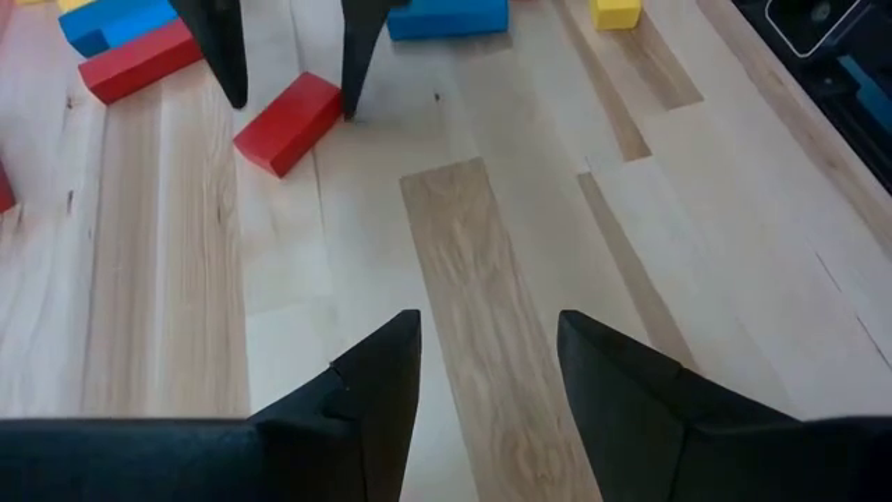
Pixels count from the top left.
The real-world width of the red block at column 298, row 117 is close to 3.3 cm.
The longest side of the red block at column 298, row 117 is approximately 6.1 cm.
